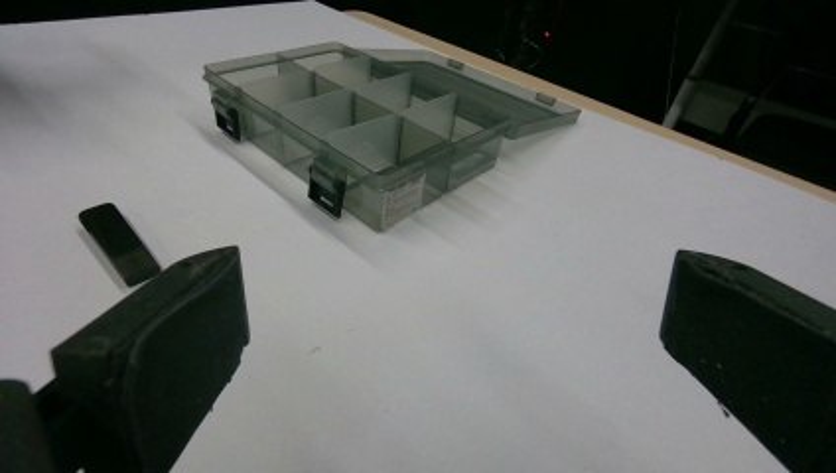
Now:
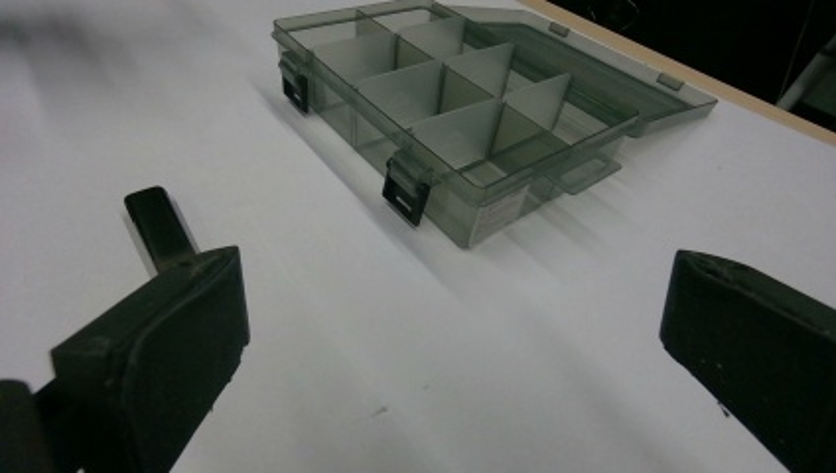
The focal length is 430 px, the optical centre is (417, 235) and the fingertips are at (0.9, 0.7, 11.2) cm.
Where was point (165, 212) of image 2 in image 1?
[119, 223]
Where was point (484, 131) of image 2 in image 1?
[389, 140]
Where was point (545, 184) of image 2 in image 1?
[439, 176]
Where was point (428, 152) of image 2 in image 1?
[341, 155]
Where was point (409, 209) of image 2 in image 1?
[331, 205]
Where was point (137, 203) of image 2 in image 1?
[90, 218]
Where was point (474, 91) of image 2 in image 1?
[379, 111]
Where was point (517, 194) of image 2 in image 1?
[415, 183]
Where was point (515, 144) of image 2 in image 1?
[420, 152]
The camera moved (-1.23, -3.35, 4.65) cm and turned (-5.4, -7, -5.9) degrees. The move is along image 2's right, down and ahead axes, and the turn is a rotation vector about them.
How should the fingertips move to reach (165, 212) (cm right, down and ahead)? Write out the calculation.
Same point in image 1: (119, 223)
Lens distortion: small
Without the rotation = (119, 223) rotated by (5.4, 7, 5.9) degrees = (193, 158)
Disparity in y = 158 − 212 = -54 px
Pixels from centre = 158 − 235 = -77 px
Depth = (focal length × move down − pixels from centre × move ahead) ÷ disparity = (430 × (-3.35) − (-77) × 4.65) ÷ (-54) = (-1440.5 − (-358.05)) ÷ (-54) = -1082.45 ÷ (-54) = 20.0 cm
Right of the camera = (x − centre x) × depth ÷ focal length = (165 − 417) × 20.0 ÷ 430 = -11.7 cm
Down from the camera = (y − centre y) × depth ÷ focal length = (212 − 235) × 20.0 ÷ 430 = -1.1 cm
From the fingertips = (right, down, depth) − fingertips = (-11.7, -1.1, 20.0) − (0.9, 0.7, 11.2) = (-12.6, -1.8, 8.8) cm
Would closing now pinch that exact spot? no
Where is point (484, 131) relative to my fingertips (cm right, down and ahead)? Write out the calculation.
Same point in image 1: (389, 140)
Lens distortion: small
Without the rotation = (389, 140) rotated by (5.4, 7, 5.9) degrees = (454, 97)
Disparity in y = 97 − 131 = -34 px
Pixels from centre = 97 − 235 = -138 px
Depth = (focal length × move down − pixels from centre × move ahead) ÷ disparity = (430 × (-3.35) − (-138) × 4.65) ÷ (-34) = (-1440.5 − (-641.7)) ÷ (-34) = -798.8 ÷ (-34) = 23.5 cm
Right of the camera = (x − centre x) × depth ÷ focal length = (484 − 417) × 23.5 ÷ 430 = 3.7 cm
Down from the camera = (y − centre y) × depth ÷ focal length = (131 − 235) × 23.5 ÷ 430 = -5.7 cm
From the fingertips = (right, down, depth) − fingertips = (3.7, -5.7, 23.5) − (0.9, 0.7, 11.2) = (2.8, -6.4, 12.3) cm
Would closing now pinch that exact spot? no
